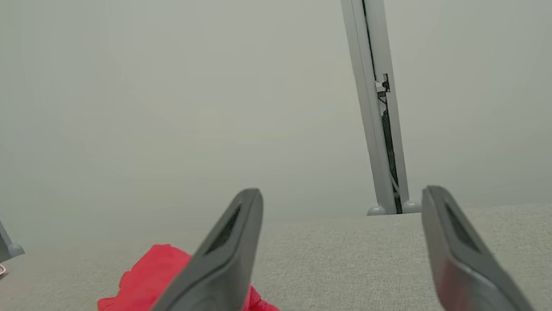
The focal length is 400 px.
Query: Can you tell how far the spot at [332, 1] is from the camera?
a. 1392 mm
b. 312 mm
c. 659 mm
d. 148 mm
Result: c
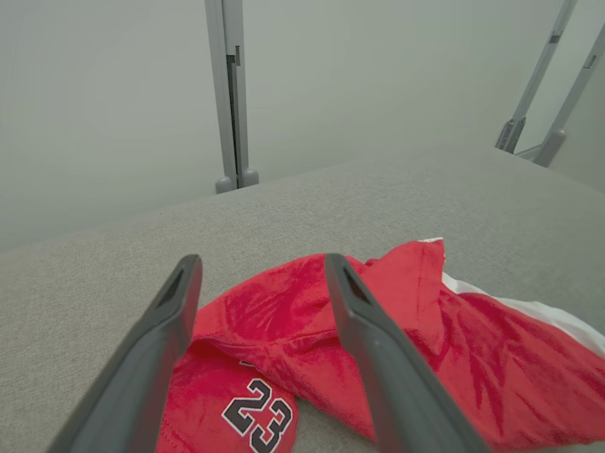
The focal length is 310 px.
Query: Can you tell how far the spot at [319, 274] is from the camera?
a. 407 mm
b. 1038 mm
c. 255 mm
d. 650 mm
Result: c
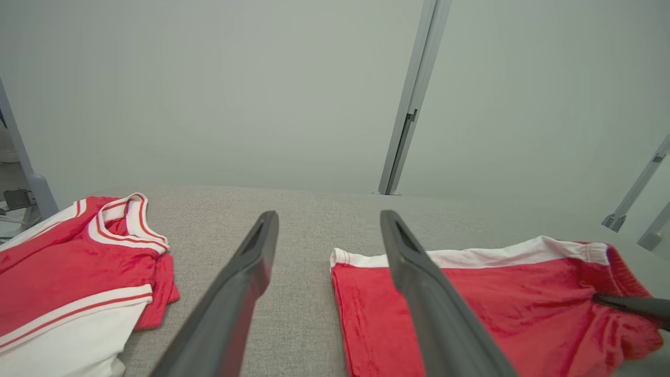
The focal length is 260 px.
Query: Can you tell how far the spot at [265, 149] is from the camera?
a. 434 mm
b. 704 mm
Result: b
